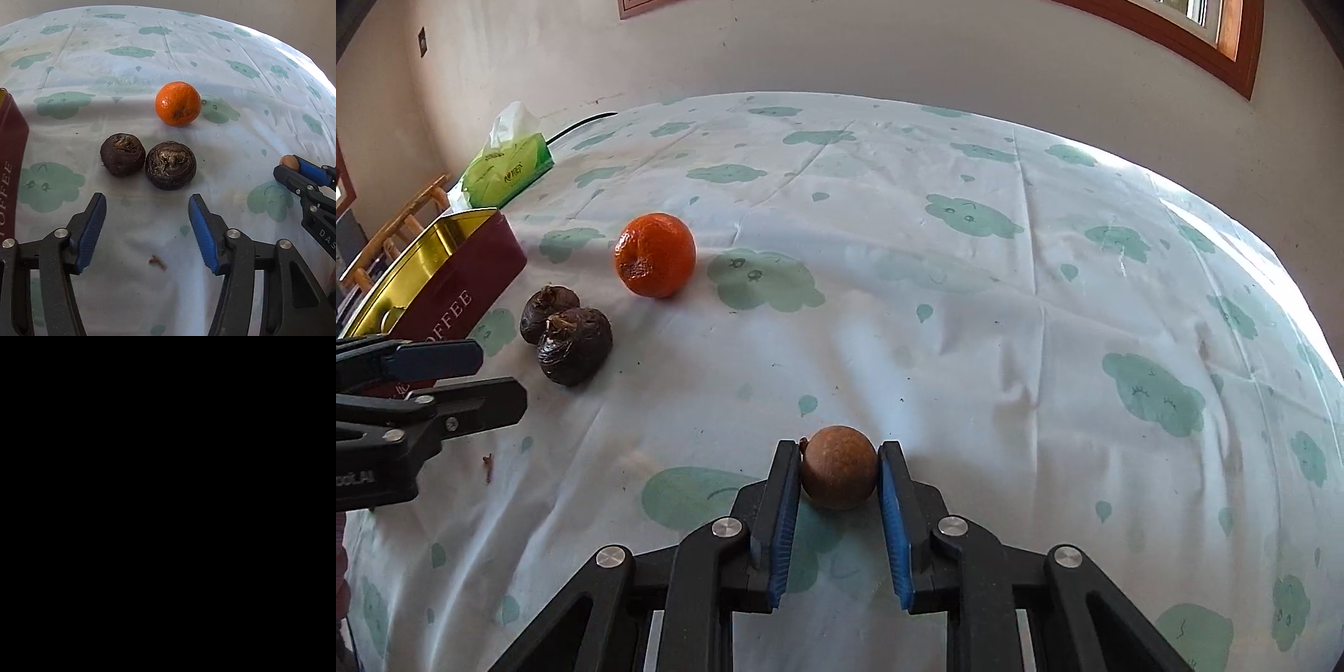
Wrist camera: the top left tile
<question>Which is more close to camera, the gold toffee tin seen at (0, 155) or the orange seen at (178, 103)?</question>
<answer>gold toffee tin</answer>
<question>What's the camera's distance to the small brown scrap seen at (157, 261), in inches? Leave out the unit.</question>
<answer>4.5</answer>
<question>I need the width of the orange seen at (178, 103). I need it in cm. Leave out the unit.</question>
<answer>4.2</answer>
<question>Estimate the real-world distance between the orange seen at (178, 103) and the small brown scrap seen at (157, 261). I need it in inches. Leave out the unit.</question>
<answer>5.0</answer>
